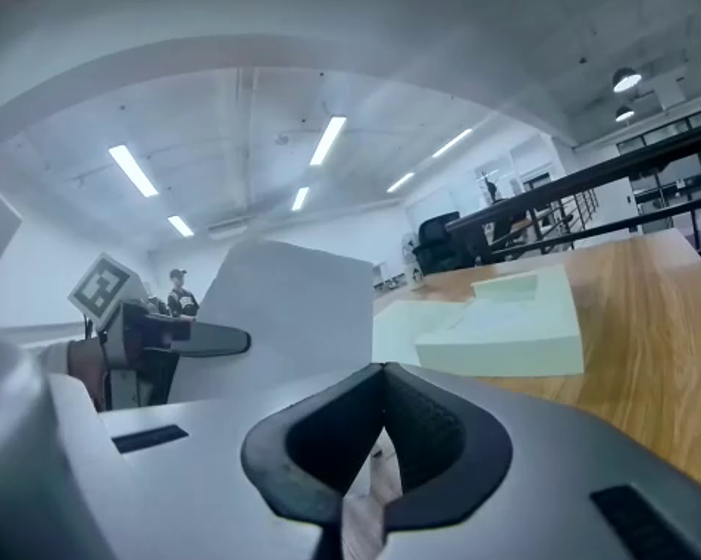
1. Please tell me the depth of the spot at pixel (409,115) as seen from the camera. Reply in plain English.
The camera sees the spot at pixel (409,115) at a depth of 3.49 m.
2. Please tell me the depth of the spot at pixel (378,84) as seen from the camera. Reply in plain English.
The camera sees the spot at pixel (378,84) at a depth of 2.66 m.
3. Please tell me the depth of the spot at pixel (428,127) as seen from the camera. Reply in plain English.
The camera sees the spot at pixel (428,127) at a depth of 3.91 m.
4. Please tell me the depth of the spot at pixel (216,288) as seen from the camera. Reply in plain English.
The camera sees the spot at pixel (216,288) at a depth of 0.26 m.
